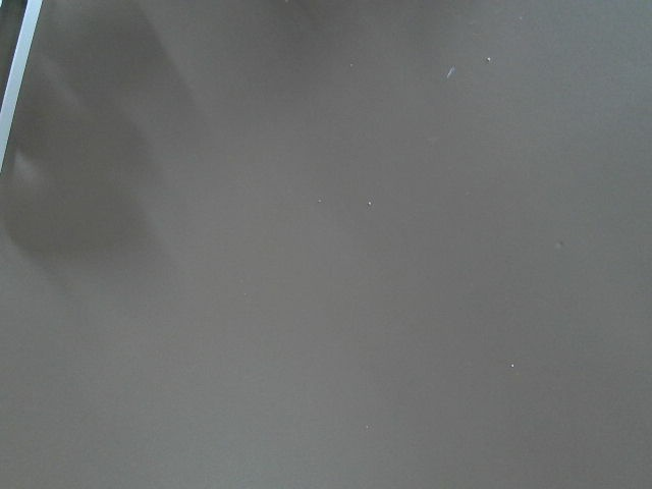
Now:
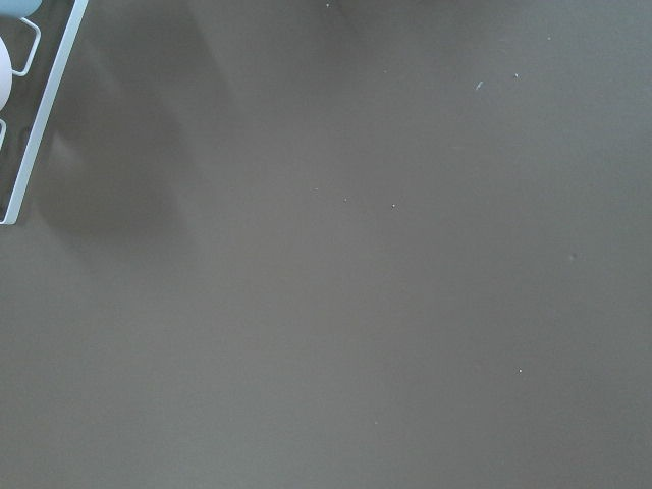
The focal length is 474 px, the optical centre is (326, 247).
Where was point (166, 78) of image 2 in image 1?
[126, 88]
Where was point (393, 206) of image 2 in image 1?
[369, 204]
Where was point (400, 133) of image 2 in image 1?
[372, 128]
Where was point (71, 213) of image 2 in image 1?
[39, 234]
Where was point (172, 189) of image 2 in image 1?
[140, 203]
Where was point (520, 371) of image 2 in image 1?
[511, 366]
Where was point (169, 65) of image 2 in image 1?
[128, 74]
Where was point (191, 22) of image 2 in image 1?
[146, 28]
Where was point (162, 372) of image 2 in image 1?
[144, 390]
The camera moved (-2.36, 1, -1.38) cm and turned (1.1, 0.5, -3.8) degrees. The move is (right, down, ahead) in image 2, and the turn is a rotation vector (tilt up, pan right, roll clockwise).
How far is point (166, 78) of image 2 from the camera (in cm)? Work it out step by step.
In image 1: (126, 88)
Lens distortion: small
Corrected for the turn = (126, 88) rotated by (-1.1, -0.5, 3.8) degrees = (133, 85)
Disparity in x = 133 - 166 = -33 px
Pixels from centre = 133 - 326 = -193 px
Depth = (focal length * move right - pixels from centre * move ahead) / disparity = (474 * (-2.36) - (-193) * (-1.38)) / (-33) = (-1118.64 - 266.34) / (-33) = -1384.98 / (-33) = 42.0 cm
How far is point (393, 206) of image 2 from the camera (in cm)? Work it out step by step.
In image 1: (369, 204)
Lens distortion: small
Corrected for the turn = (369, 204) rotated by (-1.1, -0.5, 3.8) degrees = (367, 216)
Disparity in x = 367 - 393 = -26 px
Pixels from centre = 367 - 326 = 41 px
Depth = (focal length * move right - pixels from centre * move ahead) / disparity = (474 * (-2.36) - 41 * (-1.38)) / (-26) = (-1118.64 - (-56.58)) / (-26) = -1062.06 / (-26) = 40.8 cm
